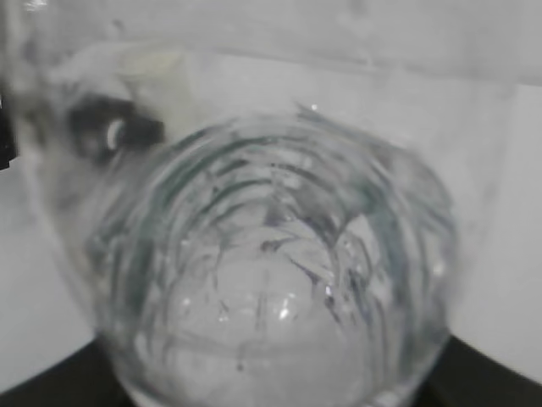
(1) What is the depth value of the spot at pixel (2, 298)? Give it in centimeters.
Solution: about 31.6 cm
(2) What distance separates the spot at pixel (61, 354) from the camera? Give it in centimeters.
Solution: about 26.8 cm
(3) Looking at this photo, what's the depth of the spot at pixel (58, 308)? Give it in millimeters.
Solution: about 298 mm
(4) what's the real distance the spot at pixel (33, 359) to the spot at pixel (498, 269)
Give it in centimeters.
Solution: about 30.1 cm
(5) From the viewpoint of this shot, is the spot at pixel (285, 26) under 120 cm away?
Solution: yep
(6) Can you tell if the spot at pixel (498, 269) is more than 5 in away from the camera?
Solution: yep
